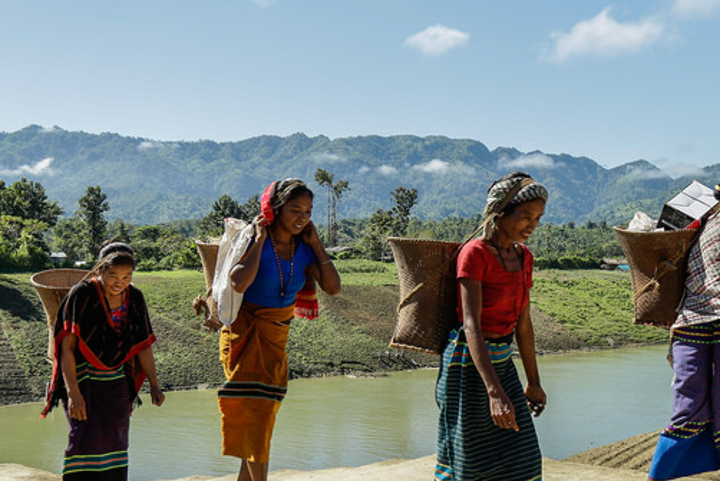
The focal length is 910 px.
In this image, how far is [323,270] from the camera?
4.75 m

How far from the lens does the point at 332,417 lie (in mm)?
19861

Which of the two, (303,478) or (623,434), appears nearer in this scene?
(303,478)

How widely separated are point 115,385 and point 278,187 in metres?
1.40

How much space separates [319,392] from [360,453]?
800 centimetres

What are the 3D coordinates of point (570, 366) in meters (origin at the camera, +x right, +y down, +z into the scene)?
(6.52, 3.93, 27.58)

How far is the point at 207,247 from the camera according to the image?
17.0 feet

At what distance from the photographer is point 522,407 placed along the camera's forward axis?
3457mm

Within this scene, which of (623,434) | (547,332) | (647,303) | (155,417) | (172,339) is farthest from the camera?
(547,332)

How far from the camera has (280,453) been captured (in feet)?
50.9

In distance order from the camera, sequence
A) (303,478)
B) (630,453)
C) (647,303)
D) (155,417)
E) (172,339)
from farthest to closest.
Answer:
(172,339)
(155,417)
(630,453)
(303,478)
(647,303)

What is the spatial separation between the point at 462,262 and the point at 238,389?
1.71 meters

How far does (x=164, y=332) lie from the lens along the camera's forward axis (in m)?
28.1

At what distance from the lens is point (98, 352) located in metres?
5.00

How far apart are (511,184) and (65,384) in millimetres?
2709

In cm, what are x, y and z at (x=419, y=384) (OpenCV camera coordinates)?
(169, 403, 2545)

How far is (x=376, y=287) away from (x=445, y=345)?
31.2m

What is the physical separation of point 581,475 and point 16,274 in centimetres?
3045

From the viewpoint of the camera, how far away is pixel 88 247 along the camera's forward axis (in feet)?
179

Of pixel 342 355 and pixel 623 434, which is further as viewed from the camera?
pixel 342 355

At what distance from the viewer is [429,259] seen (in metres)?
3.70

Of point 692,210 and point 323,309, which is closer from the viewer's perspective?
point 692,210

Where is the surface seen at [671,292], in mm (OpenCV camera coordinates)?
(1535, 253, 4323)
